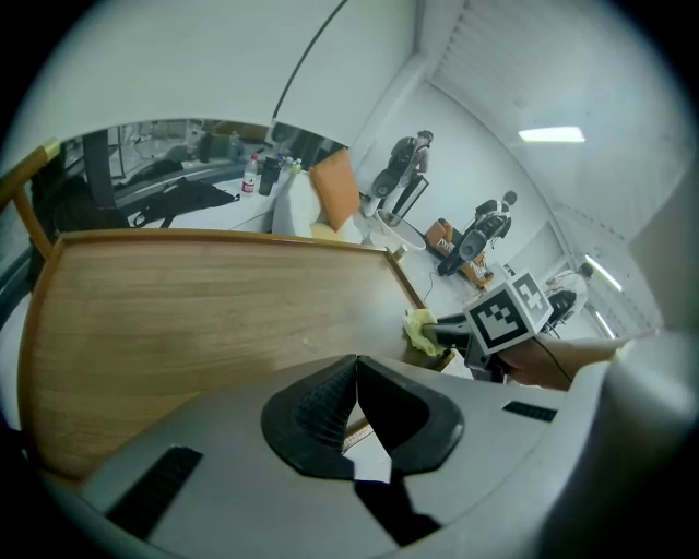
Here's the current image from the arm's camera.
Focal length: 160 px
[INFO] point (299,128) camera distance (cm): 89.2
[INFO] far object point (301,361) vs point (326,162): point (326,162)
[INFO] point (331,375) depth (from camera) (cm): 8.0
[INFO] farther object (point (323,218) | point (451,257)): point (451,257)
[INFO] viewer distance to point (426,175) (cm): 274.9
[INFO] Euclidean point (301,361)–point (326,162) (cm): 115.4
